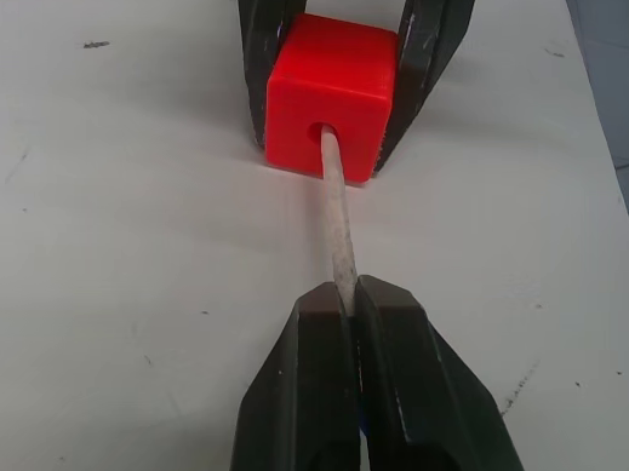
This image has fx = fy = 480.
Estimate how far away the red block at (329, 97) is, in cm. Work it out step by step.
Actual span ~ 2.9 cm
Edges: (268, 85), (389, 110)
Apparent span = sqrt((389 - 268)**2 + (110 - 85)**2) = 124 px
Depth = focal length * actual span / apparent span = 480 * 2.9 / 124 = 11.2 cm
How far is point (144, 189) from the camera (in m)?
0.123
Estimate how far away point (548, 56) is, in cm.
17.3
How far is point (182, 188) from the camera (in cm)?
12.4
